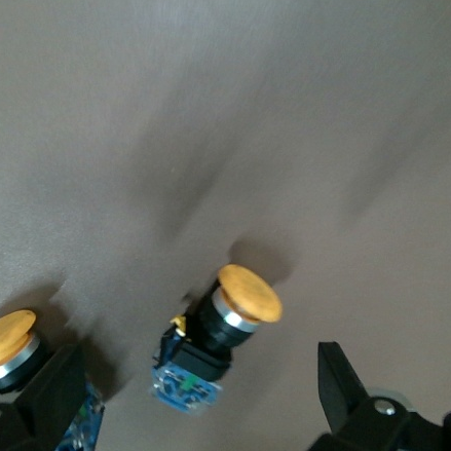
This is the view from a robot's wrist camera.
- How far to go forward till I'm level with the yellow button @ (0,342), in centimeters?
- Approximately 2.2 centimeters.
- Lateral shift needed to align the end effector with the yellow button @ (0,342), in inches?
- 3.8 inches to the left.
